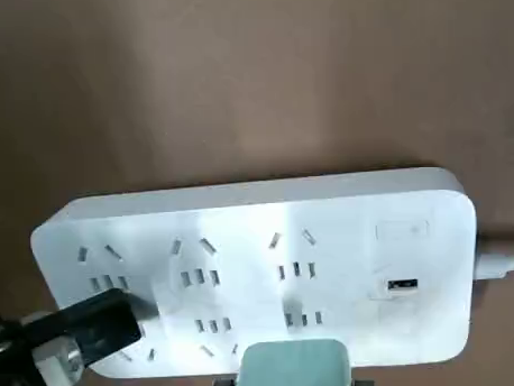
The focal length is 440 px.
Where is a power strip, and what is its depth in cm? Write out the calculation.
Position in the image: (358, 259)
Edge pixels: (53, 293), (473, 261)
Apparent span = √((473 - 53)² + (293 - 261)²) = 421 px
Real span ≈ 18.1 cm
Distance = focal length × real span / apparent span = 440 × 18.1 / 421 = 18.9 cm
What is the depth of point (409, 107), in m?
0.18
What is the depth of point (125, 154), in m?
0.19
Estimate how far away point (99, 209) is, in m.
0.18
